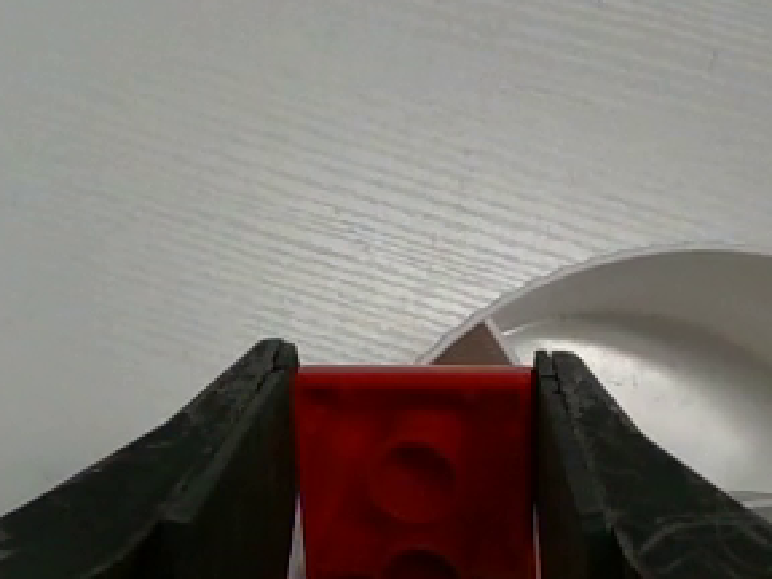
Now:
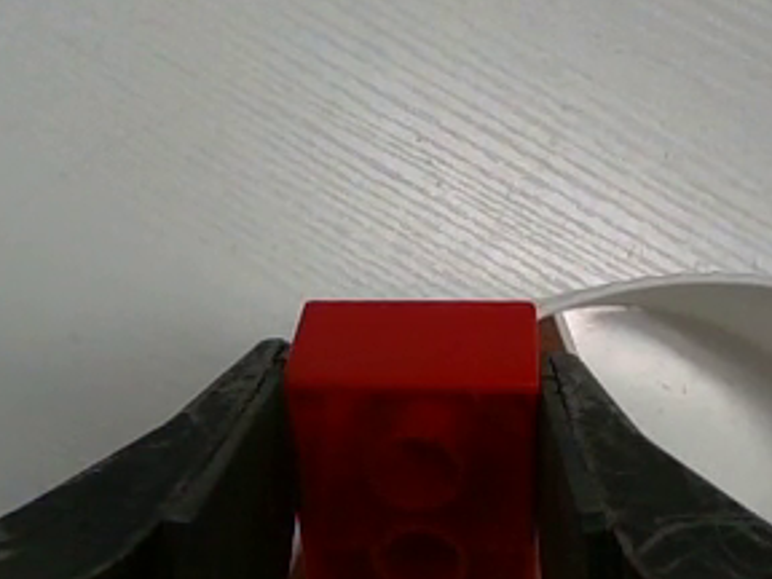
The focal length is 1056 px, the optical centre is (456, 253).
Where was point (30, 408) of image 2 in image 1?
hidden
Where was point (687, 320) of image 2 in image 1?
[627, 315]
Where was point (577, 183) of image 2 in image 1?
[494, 219]
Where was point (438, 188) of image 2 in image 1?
[366, 253]
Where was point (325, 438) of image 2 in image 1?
moved
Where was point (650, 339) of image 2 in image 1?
[595, 341]
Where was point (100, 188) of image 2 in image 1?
[46, 325]
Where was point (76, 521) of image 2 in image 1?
on the gripper
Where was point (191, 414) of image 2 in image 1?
on the gripper
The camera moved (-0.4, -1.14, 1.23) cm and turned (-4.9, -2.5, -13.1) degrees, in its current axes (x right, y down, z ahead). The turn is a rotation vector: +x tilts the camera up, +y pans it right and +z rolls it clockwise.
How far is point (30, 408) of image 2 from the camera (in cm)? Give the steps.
In image 1: hidden, so can't triangulate
Depth by eye ≈ 25.0 cm
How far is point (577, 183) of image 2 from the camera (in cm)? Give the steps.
In image 1: (494, 219)
Lens distortion: small
Corrected for the turn = (494, 219) rotated by (4.9, 2.5, 13.1) degrees = (557, 144)
Parallax in y = 144 − 183 = -39 px
Pixels from centre = 144 − 253 = -109 px
Depth = (focal length × move down − pixels from centre × move ahead) / parallax = (1056 × (-1.14) − (-109) × 1.23) / (-39) = (-1203.84 − (-134.07)) / (-39) = -1069.77 / (-39) = 27.4 cm
